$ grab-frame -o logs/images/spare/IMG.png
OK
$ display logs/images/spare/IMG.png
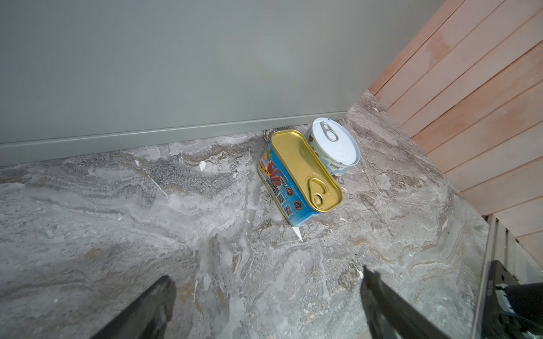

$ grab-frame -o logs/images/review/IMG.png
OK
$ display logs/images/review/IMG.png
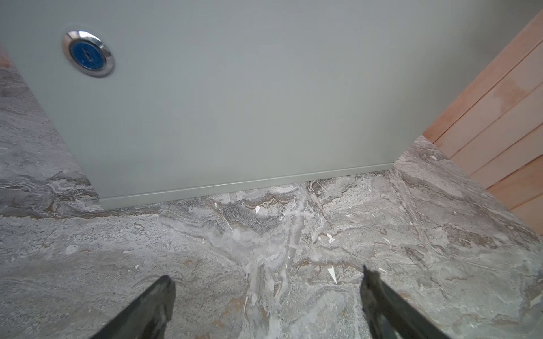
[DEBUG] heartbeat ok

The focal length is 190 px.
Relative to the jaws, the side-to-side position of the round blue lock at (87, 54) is 11.9 centimeters left.
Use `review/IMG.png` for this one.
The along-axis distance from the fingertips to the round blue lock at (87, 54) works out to 8.9 centimeters.
